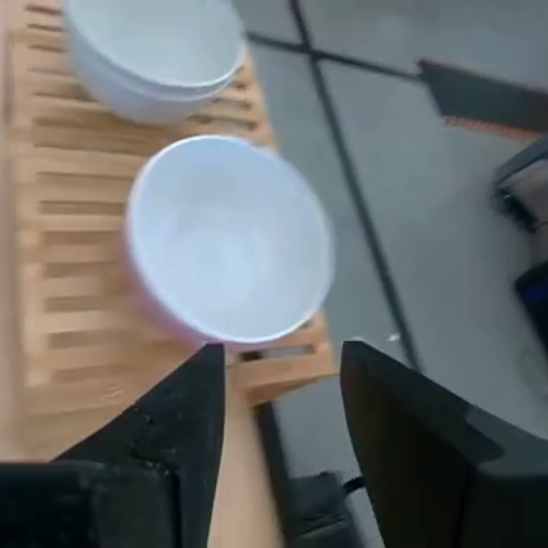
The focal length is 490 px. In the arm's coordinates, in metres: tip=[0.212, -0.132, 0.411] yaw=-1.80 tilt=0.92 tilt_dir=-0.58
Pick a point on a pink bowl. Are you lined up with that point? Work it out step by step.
Pink bowl: at (163, 311)
Where the gripper would land if it went straight down: (57, 493)
Error right in the picture ≈ 0.020 m
Error up in the picture ≈ 0.089 m
Picture right, in the arm's axes = (cos(yaw), sin(yaw)) = (cos(-1.80), sin(-1.80)) = (-0.227, -0.974)
Picture up, in the arm's axes = (-sin(yaw), cos(yaw)) = (0.974, -0.227)
Move = error right × picture right + error up × picture up = 0.020 × (-0.227, -0.974) + 0.089 × (0.974, -0.227) = (0.082, -0.040) m
New position = tip + move = (0.212, -0.132) + (0.082, -0.040) = (0.294, -0.172) m
Distance to move = √(0.082² + (-0.040)²) = 0.091 m
Lined up (within 0.02 m)? 0.091 ≥ 0.02, so no
